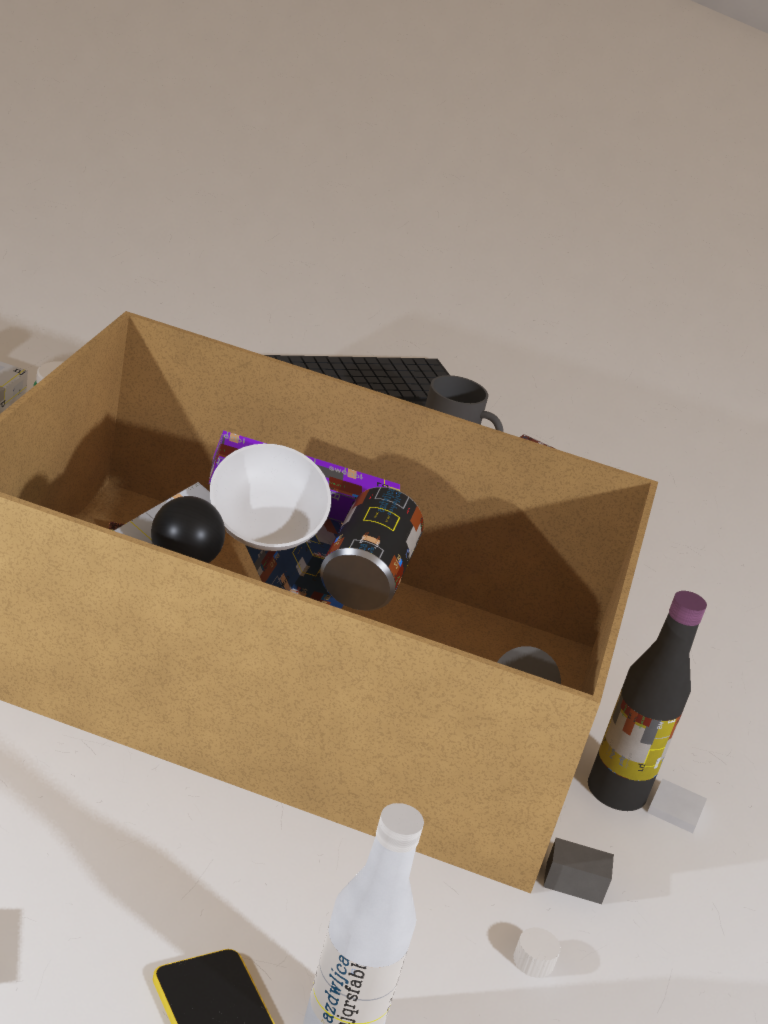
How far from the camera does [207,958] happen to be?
1.151m

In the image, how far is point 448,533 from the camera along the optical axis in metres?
1.607

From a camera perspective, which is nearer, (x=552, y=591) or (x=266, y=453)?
(x=266, y=453)

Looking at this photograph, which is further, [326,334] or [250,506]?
[326,334]

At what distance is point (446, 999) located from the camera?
1176 mm

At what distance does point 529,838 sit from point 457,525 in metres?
0.430

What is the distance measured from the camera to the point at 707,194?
3124 mm

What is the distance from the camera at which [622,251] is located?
2.721 m

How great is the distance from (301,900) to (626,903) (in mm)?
296

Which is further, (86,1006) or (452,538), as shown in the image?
(452,538)

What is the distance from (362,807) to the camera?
1301 millimetres

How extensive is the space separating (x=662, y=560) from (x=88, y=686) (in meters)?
0.791

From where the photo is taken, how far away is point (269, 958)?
3.853 feet

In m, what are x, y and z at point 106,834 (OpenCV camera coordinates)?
(-0.236, 0.275, 1.250)

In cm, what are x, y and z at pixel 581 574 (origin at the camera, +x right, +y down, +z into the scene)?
(21.3, 6.7, 158.5)

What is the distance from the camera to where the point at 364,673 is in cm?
123.1

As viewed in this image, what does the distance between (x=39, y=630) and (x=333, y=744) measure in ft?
0.926

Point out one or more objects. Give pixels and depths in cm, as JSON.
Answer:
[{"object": "block", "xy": [578, 870], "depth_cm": 128.6}, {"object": "tile", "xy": [677, 805], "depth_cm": 141.9}]
